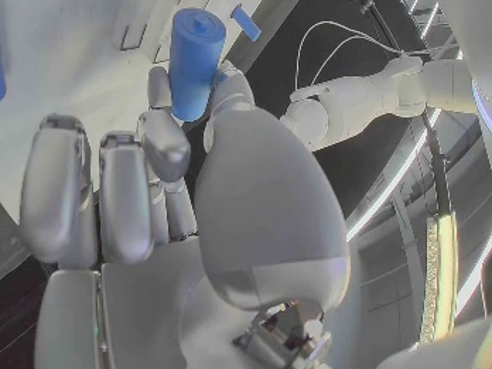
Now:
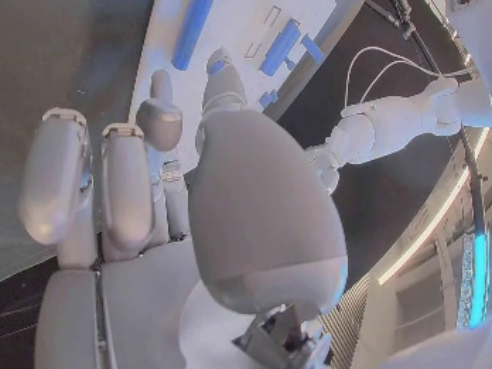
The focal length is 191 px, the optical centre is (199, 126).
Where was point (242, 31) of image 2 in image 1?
[106, 18]
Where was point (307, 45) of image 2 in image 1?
[242, 24]
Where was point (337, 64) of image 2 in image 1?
[287, 40]
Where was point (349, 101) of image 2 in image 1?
[300, 80]
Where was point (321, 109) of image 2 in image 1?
[271, 88]
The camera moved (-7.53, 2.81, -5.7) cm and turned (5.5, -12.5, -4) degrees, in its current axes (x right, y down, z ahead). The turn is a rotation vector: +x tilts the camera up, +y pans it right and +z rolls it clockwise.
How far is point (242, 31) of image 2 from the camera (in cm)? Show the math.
Same point in image 1: (106, 18)
Lens distortion: too large to triangulate
Estimated depth ≈ 18.2 cm
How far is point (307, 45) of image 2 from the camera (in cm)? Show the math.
Same point in image 1: (242, 24)
Lens distortion: too large to triangulate
Estimated depth ≈ 28.7 cm
